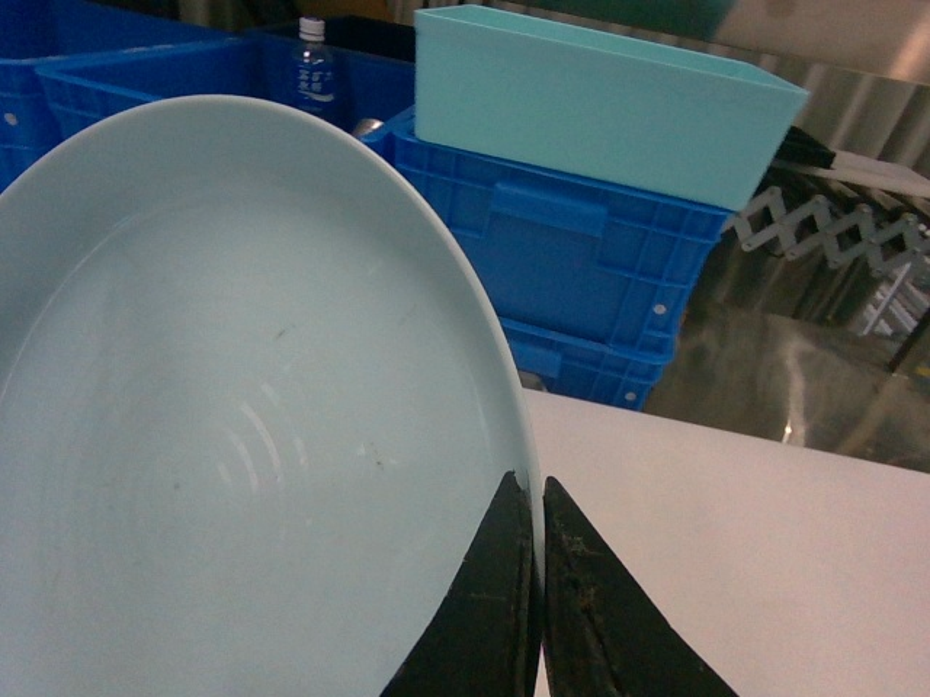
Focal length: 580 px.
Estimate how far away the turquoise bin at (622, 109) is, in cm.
47.9
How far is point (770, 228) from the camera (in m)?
1.39
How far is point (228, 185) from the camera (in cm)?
13.1
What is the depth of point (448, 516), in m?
0.11
